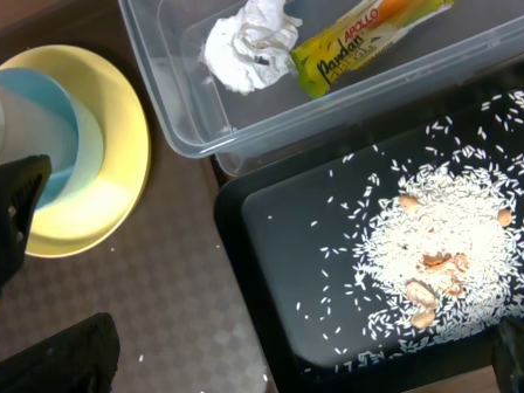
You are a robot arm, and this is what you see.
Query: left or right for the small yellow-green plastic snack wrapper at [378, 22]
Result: It's right for the small yellow-green plastic snack wrapper at [378, 22].
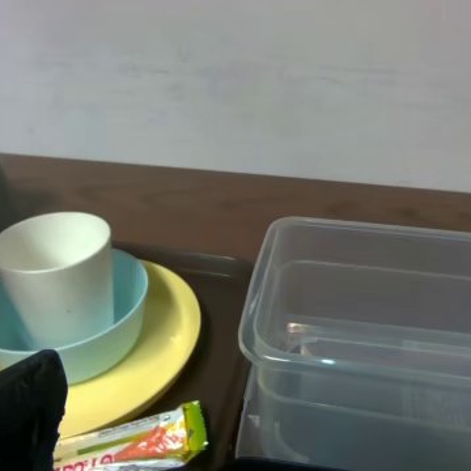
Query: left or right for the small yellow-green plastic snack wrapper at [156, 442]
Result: It's left for the small yellow-green plastic snack wrapper at [156, 442].
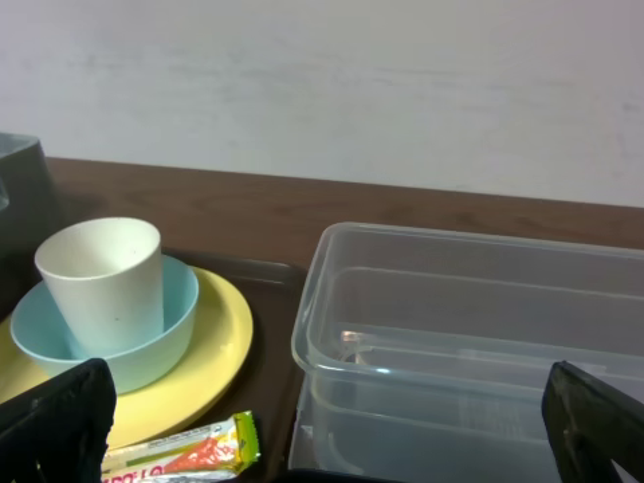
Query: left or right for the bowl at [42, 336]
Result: It's left for the bowl at [42, 336].
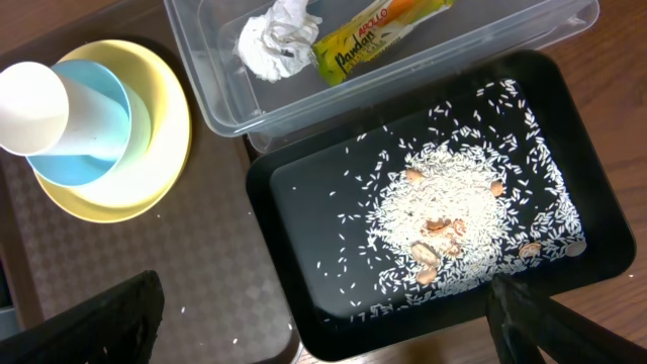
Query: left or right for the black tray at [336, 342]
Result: It's right for the black tray at [336, 342].
